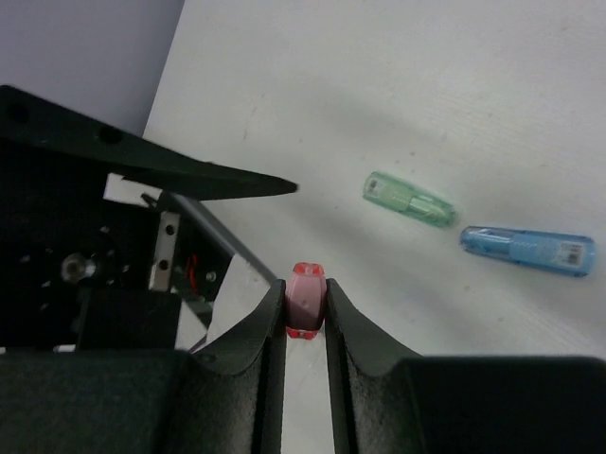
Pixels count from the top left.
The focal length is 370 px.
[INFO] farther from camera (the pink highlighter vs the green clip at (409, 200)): The green clip
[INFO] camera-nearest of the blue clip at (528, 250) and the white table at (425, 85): The blue clip
